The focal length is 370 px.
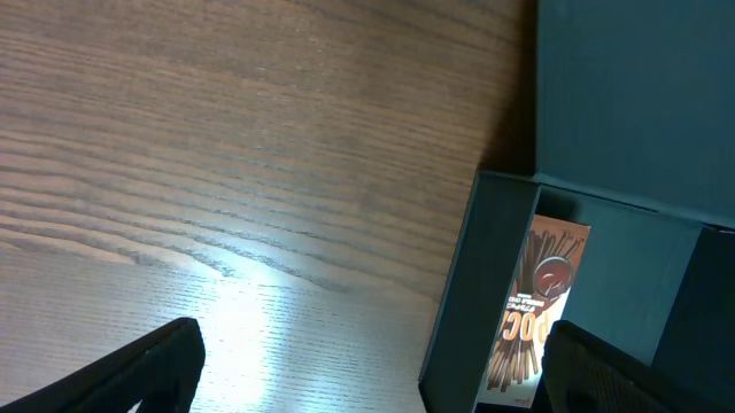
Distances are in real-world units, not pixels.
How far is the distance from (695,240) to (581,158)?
194 mm

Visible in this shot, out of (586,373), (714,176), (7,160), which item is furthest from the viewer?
(7,160)

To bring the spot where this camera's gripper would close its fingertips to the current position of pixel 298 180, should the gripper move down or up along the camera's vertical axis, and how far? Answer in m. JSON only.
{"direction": "up", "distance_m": 0.052}

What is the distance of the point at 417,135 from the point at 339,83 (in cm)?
6.6

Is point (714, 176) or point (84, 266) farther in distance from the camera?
point (84, 266)

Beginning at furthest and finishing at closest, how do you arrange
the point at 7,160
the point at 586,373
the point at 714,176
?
the point at 7,160 → the point at 714,176 → the point at 586,373

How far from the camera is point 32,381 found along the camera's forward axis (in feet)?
0.890

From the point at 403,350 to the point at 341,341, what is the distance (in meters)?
0.050

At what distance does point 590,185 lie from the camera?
20.1 cm

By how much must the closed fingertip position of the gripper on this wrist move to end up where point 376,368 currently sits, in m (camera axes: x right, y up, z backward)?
(0.006, -0.096, -0.202)

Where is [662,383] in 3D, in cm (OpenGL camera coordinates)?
(4.9, -3.0, -6.2)

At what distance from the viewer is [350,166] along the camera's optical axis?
0.268 meters

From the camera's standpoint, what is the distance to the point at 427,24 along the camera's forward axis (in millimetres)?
257

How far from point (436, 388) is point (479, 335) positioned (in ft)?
0.235

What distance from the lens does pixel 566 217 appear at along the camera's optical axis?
29.1 cm

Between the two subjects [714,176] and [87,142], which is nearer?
[714,176]

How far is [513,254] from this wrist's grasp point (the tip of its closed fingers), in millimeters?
142

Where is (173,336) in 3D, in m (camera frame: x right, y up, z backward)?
(-0.044, -0.029, -0.083)

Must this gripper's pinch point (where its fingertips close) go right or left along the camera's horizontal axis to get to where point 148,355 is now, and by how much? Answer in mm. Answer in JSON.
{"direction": "left", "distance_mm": 44}

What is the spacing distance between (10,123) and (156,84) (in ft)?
0.317

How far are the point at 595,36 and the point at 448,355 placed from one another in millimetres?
235

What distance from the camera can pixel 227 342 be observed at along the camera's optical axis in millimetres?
281

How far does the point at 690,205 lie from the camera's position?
0.693 ft

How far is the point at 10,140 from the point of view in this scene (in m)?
0.243

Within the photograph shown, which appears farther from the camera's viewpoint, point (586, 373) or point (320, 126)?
point (320, 126)

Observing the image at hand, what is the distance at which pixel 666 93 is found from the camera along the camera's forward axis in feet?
0.770

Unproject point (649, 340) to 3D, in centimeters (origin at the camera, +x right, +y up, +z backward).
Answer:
(24.1, -11.5, -31.8)
